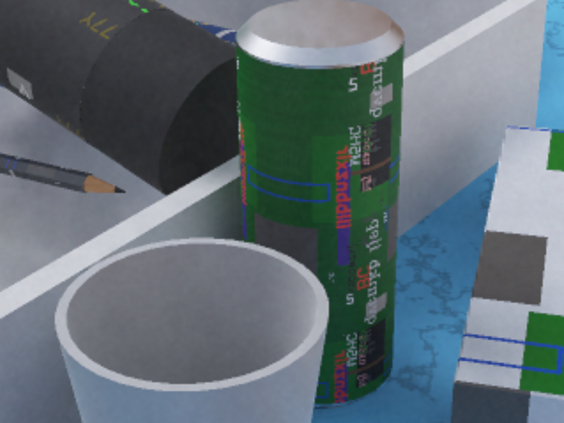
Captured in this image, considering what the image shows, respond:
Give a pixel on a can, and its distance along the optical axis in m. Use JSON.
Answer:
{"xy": [327, 170], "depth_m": 0.369}

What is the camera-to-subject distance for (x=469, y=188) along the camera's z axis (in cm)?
56.1

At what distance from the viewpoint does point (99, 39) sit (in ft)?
1.392

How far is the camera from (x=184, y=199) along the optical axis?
396 mm

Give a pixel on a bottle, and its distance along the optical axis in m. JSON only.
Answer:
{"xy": [50, 27], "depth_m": 0.433}

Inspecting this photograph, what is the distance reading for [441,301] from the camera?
0.477m

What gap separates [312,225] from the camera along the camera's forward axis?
0.378 meters

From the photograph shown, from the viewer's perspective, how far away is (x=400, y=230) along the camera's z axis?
521 millimetres

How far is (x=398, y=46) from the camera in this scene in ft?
1.198
